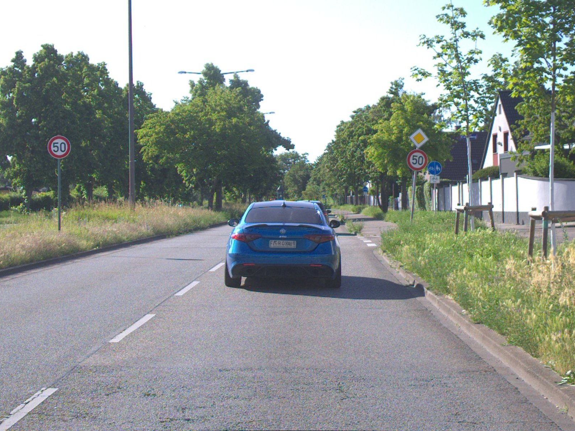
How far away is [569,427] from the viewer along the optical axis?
840cm

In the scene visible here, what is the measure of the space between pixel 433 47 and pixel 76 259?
9.49m

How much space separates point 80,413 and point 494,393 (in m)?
3.31

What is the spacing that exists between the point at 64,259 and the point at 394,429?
65.5ft

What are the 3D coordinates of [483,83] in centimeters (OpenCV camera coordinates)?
(404, -270, 2539)

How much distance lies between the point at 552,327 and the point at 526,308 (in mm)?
1430

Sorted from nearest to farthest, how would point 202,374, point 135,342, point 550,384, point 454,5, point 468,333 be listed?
1. point 550,384
2. point 202,374
3. point 135,342
4. point 468,333
5. point 454,5

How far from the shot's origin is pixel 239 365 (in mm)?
10924

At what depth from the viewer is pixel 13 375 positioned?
33.9 ft

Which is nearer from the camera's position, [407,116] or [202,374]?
[202,374]

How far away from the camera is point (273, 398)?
9.30 m

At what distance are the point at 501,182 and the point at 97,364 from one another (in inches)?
1903

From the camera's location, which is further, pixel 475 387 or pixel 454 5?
pixel 454 5

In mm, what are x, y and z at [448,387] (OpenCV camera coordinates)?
(1300, 1382, 9960)

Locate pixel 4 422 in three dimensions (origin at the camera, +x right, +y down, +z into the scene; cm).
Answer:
(-189, 137, 821)

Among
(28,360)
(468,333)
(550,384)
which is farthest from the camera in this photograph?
(468,333)

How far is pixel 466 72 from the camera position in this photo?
26.2 metres

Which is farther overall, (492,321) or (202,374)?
(492,321)

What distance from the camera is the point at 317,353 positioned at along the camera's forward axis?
12.0m

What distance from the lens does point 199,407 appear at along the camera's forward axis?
8975 millimetres

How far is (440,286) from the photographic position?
62.7ft

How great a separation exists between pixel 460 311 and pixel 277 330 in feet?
8.72

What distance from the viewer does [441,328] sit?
47.7 ft
